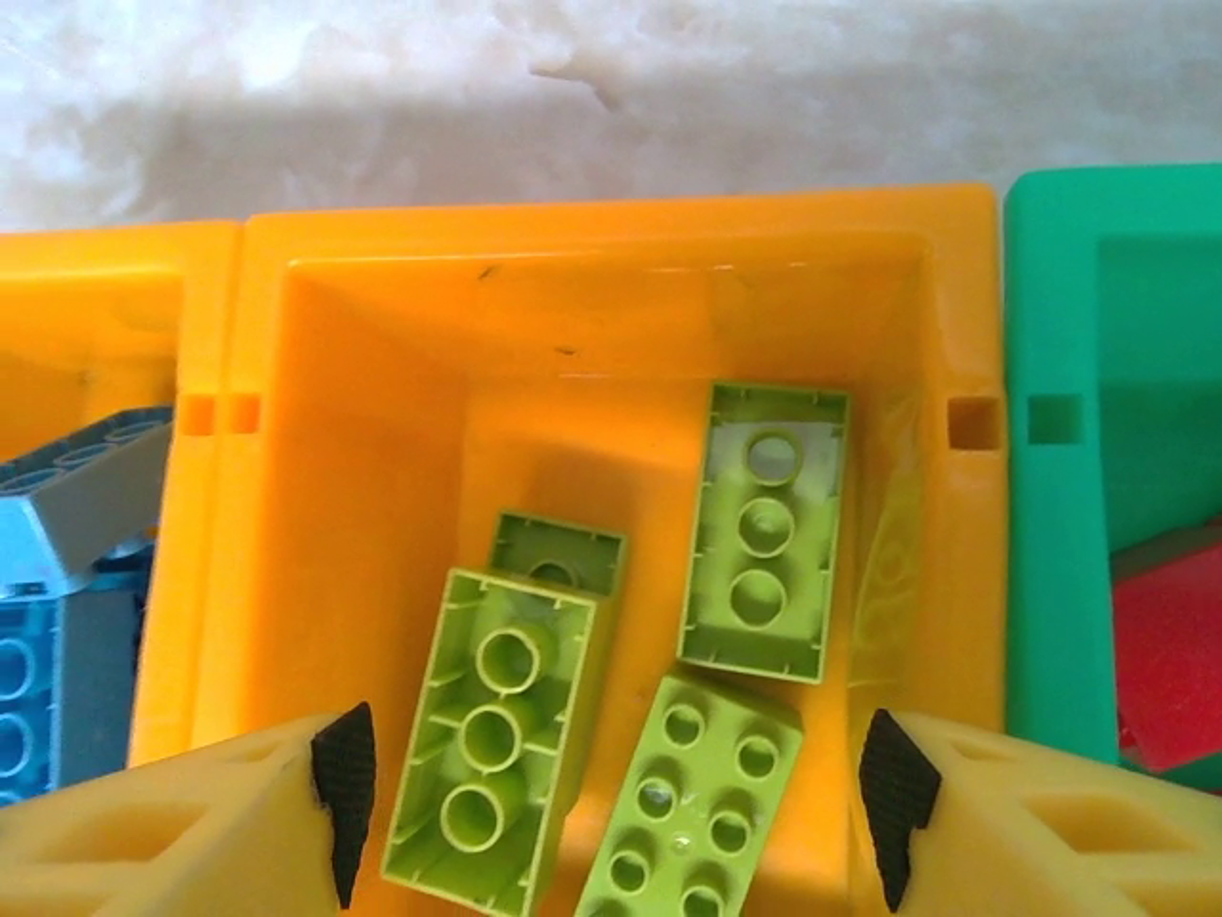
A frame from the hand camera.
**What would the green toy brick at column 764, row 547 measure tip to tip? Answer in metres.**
0.062 m.

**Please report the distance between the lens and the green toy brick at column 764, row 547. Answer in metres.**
0.161 m.

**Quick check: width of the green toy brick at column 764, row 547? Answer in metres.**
0.030 m.

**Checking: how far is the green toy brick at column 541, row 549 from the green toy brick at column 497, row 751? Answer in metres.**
0.047 m.

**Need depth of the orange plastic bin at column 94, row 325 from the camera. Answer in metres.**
0.163 m.

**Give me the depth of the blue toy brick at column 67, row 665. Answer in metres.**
0.159 m.

